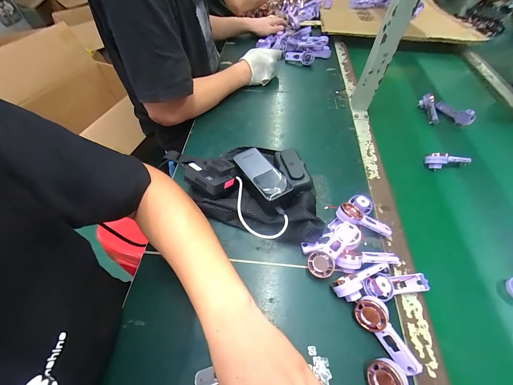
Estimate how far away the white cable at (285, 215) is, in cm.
37.6
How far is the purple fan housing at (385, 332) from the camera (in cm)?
29.0
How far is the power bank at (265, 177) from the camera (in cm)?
39.4
